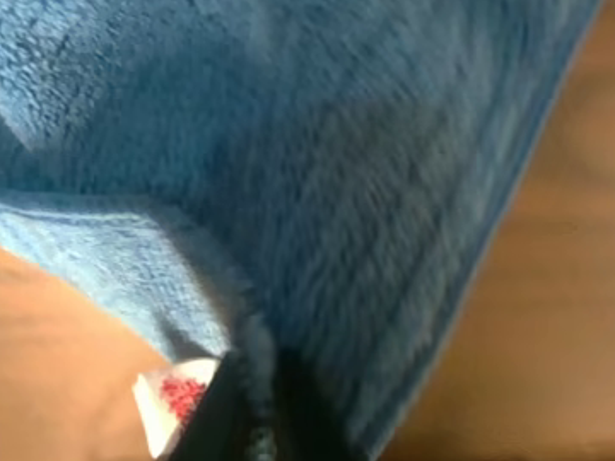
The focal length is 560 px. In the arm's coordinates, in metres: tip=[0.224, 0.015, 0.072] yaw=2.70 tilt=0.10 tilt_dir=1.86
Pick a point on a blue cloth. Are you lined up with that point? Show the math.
Blue cloth: at (207, 77)
Going straight down, the gripper lands at: (236, 173)
Offset right in the image ~ -0.008 m
Offset up in the image ~ 0.028 m
Image right, in the arm's axes = (cos(yaw), sin(yaw)) = (cos(2.70), sin(2.70)) = (-0.904, 0.427)
Image up, in the arm's axes = (-sin(yaw), cos(yaw)) = (-0.427, -0.904)
Move = offset right * image right + offset up * image up = -0.008 * (-0.904, 0.427) + 0.028 * (-0.427, -0.904) = (-0.005, -0.029) m
Target = tip + move = (0.224, 0.015) + (-0.005, -0.029) = (0.219, -0.014) m
Distance to move = sqrt((-0.005)**2 + (-0.029)**2) = 0.029 m
Lined up (within 0.02 m)? 0.029 >= 0.02, so no
